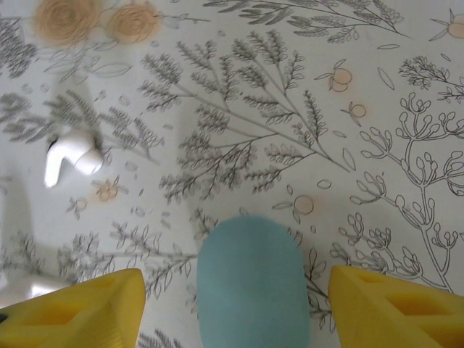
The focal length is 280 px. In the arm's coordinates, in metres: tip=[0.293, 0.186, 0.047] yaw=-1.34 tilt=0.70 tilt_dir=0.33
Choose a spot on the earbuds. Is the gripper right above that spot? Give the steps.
Earbuds: pixel (69, 154)
Spot straight below the gripper: (243, 273)
Gap right in the picture ≈ -0.081 m
Gap up in the picture ≈ 0.055 m
Picture right, in the arm's axes = (cos(yaw), sin(yaw)) = (cos(-1.34), sin(-1.34)) = (0.229, -0.973)
Picture up, in the arm's axes = (-sin(yaw), cos(yaw)) = (0.973, 0.229)
Move = gap right × picture right + gap up × picture up = -0.081 × (0.229, -0.973) + 0.055 × (0.973, 0.229) = (0.035, 0.091) m
Target = tip + move = (0.293, 0.186) + (0.035, 0.091) = (0.328, 0.277) m
Length of the move = √(0.035² + 0.091²) = 0.097 m
Lined up (within 0.02 m)? 0.097 ≥ 0.02, so no
